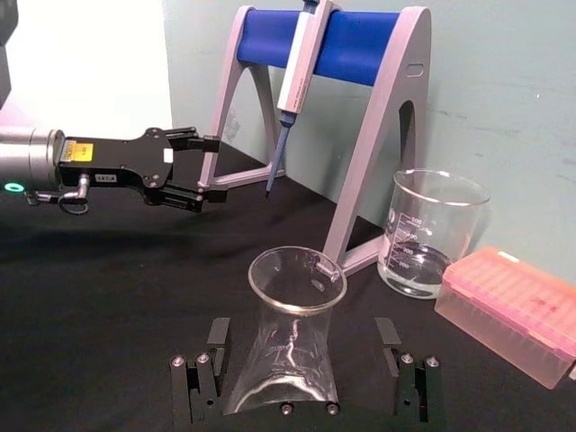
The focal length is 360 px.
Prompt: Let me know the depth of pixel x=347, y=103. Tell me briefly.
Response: 521 mm, roughly.

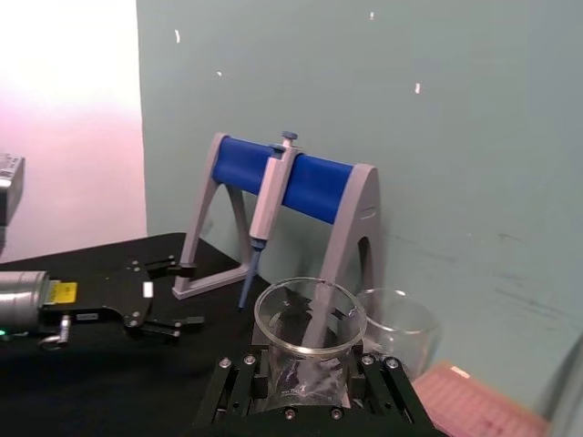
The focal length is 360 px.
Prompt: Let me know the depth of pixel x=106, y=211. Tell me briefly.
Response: 1042 mm, roughly.

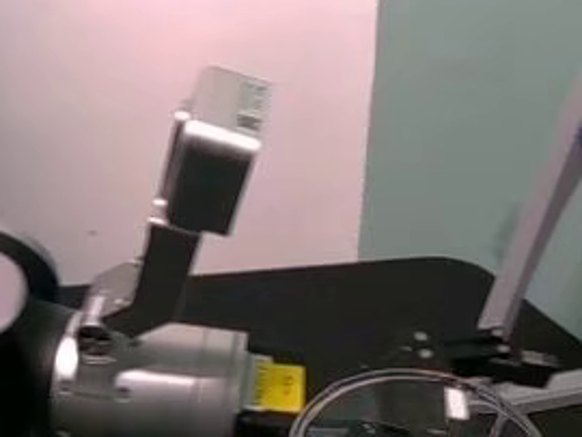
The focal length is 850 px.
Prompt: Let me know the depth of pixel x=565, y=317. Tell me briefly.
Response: 748 mm, roughly.

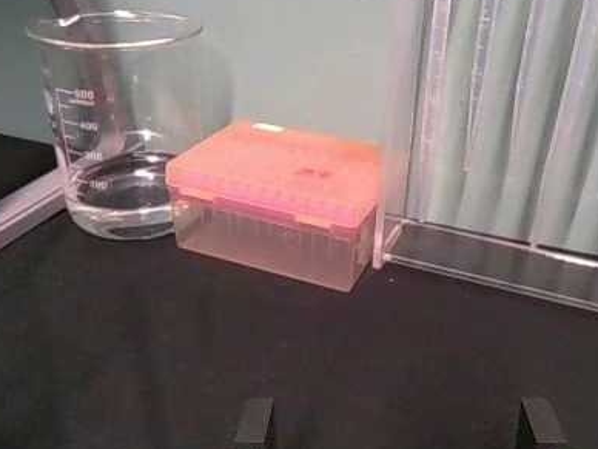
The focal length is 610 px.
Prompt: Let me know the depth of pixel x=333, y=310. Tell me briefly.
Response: 320 mm, roughly.

